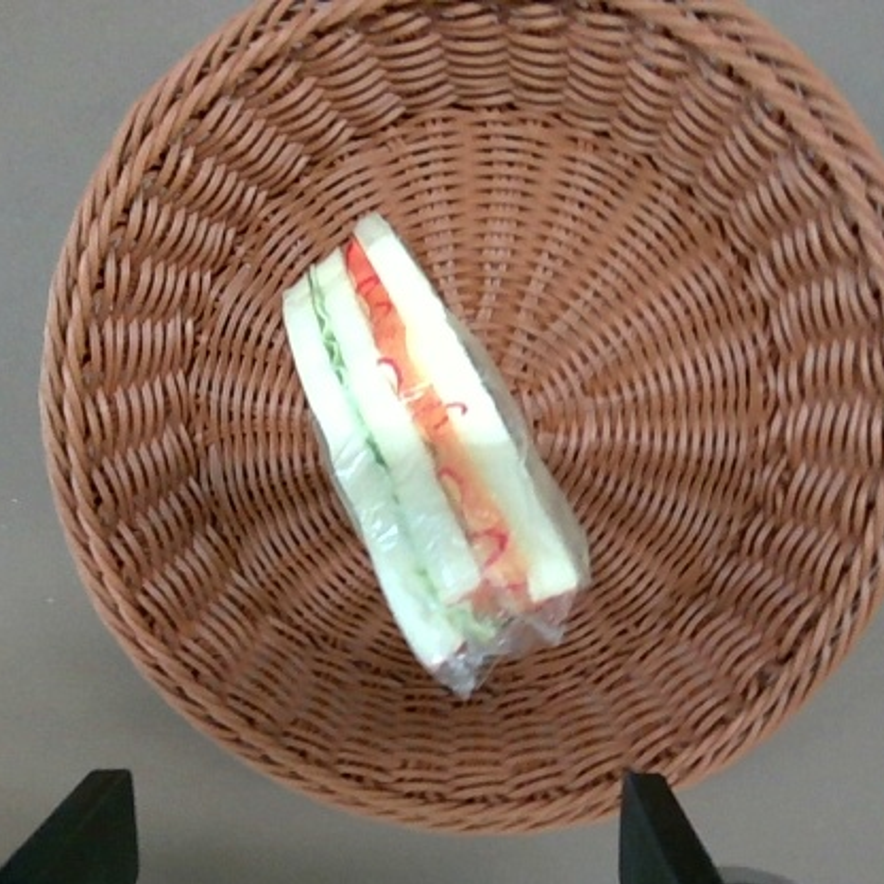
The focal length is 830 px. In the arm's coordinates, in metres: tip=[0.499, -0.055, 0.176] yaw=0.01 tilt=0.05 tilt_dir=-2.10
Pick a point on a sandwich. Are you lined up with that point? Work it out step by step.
Sandwich: at (430, 468)
Going straight down, the gripper lands at: (425, 558)
Offset right in the picture ≈ 0.007 m
Offset up in the picture ≈ 0.053 m
Picture right, in the arm's axes = (cos(yaw), sin(yaw)) = (cos(0.01), sin(0.01)) = (1.000, 0.010)
Picture up, in the arm's axes = (-sin(yaw), cos(yaw)) = (-0.010, 1.000)
Move = offset right · picture right + offset up · picture up = 0.007 · (1.000, 0.010) + 0.053 · (-0.010, 1.000) = (0.006, 0.053) m
Target = tip + move = (0.499, -0.055) + (0.006, 0.053) = (0.505, -0.002) m
Length of the move = √(0.006² + 0.053²) = 0.053 m
Lined up (within 0.02 m)? 0.053 ≥ 0.02, so no
